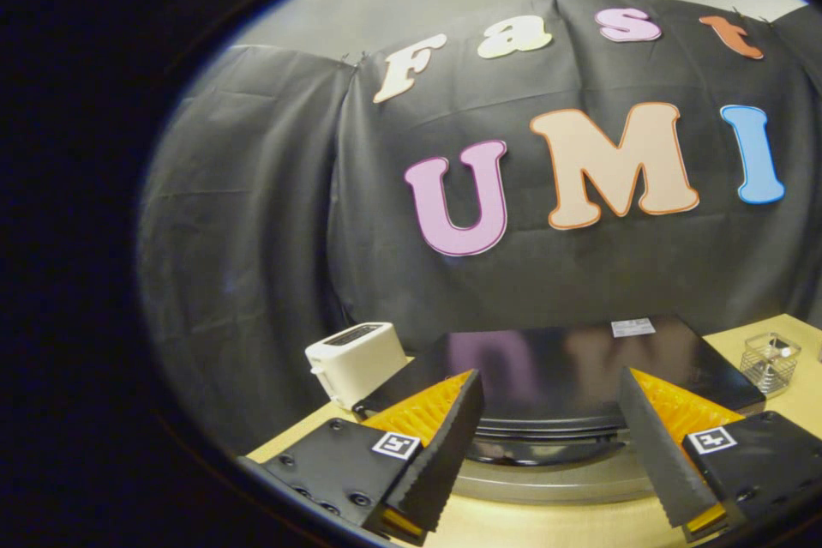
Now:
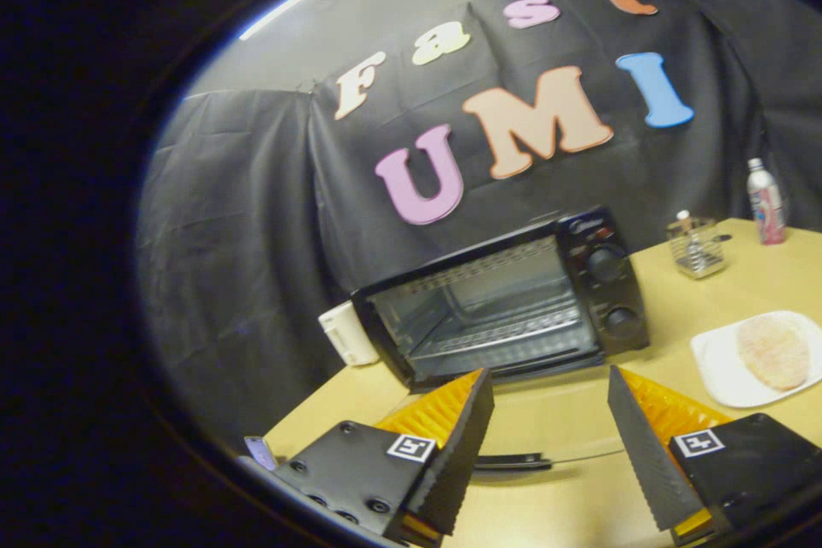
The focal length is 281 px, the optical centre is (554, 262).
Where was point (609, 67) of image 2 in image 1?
[711, 115]
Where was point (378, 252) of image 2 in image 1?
[389, 270]
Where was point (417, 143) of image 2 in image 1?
[463, 156]
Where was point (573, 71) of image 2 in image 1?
[672, 111]
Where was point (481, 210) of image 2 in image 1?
[523, 258]
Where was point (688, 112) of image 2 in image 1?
[780, 190]
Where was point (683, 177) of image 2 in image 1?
[757, 267]
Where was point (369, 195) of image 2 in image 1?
[392, 202]
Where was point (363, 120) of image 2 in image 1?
[405, 111]
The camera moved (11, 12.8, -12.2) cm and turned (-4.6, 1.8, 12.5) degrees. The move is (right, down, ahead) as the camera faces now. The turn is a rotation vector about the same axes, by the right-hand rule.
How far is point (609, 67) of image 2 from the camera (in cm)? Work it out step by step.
Same point in image 1: (711, 115)
Lens distortion: too large to triangulate
Depth by eye ≈ 62.0 cm
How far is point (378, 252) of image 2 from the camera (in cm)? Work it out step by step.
Same point in image 1: (389, 270)
Lens distortion: too large to triangulate
Depth by eye ≈ 82.8 cm
